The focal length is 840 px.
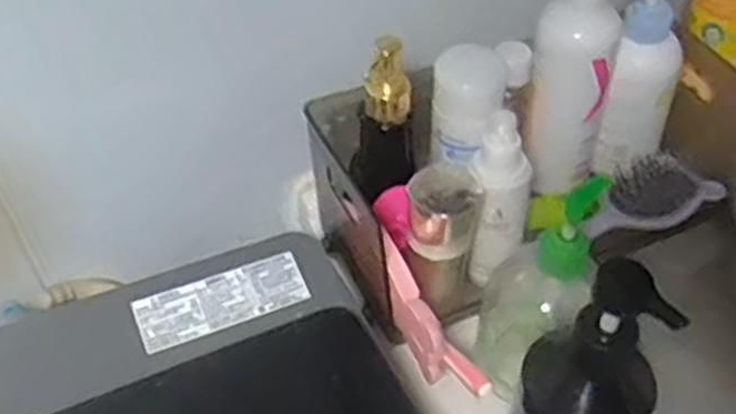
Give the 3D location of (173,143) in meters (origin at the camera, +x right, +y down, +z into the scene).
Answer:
(-0.147, -0.047, 0.659)

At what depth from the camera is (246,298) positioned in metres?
0.563

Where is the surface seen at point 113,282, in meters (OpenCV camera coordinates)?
(-0.197, 0.060, 0.671)

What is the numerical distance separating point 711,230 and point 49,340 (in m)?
0.526

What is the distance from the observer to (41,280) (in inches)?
25.45

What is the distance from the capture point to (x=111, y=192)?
0.654 meters

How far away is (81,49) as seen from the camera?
61.1cm

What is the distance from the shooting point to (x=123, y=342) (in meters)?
0.538

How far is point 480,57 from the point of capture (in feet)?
1.878

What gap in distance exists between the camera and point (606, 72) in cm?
59.5

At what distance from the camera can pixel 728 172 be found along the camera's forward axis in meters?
0.651

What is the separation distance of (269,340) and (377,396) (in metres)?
0.073

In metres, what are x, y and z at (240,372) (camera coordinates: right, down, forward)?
(-0.073, 0.097, 0.491)

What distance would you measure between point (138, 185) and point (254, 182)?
0.089m

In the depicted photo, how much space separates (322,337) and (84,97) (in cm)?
26.4

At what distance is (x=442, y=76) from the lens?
0.577 meters

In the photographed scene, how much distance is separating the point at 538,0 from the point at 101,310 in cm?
37.0
